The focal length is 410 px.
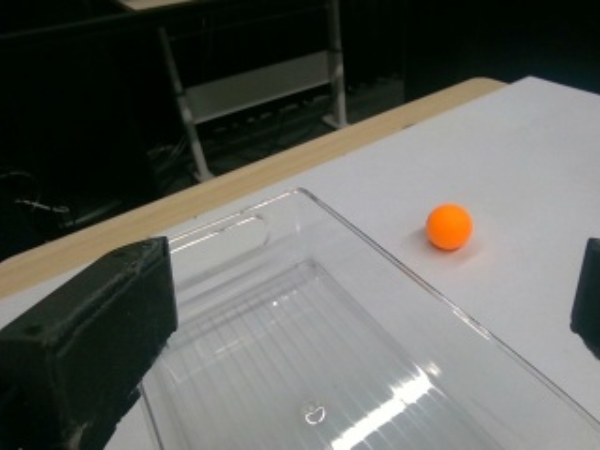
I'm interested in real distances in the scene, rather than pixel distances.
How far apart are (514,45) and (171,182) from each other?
1.449m

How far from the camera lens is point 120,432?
273 mm

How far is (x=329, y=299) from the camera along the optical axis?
0.338 metres

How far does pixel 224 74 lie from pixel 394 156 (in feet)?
4.880

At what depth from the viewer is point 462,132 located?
536mm

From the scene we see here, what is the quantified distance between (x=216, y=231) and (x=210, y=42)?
161.0 centimetres

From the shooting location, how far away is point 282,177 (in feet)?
1.753

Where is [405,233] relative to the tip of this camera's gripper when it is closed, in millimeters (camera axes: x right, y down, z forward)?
(84, 1, 279)

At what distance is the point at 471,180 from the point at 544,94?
0.937 ft

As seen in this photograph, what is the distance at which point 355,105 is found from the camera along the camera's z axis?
7.842 ft

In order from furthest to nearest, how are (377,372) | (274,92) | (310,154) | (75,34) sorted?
(274,92)
(75,34)
(310,154)
(377,372)

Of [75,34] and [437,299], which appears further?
[75,34]

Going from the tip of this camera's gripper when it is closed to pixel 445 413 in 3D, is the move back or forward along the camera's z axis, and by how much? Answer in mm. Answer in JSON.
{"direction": "forward", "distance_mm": 139}

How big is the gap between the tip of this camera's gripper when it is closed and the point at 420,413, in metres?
0.189

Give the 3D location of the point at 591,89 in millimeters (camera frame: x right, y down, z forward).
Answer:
(566, -265, 735)

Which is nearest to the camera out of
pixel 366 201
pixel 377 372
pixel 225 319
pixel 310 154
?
pixel 377 372

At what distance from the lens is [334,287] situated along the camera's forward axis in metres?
0.347

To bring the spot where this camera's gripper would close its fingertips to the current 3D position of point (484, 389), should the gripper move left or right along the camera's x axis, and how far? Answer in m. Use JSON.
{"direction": "right", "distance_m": 0.103}

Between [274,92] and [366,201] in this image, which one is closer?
[366,201]

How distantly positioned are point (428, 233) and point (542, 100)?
39.5 cm

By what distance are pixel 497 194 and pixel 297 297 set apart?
0.247 metres

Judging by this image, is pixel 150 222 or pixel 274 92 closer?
pixel 150 222

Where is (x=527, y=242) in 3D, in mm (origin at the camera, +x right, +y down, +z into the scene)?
(212, 17, 359)

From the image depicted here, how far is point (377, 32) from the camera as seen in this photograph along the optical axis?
92.63 inches

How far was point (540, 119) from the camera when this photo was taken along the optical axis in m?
0.538

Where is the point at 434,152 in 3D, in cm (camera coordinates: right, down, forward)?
(17.0, -9.1, 50.1)

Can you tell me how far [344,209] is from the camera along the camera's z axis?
43.4cm
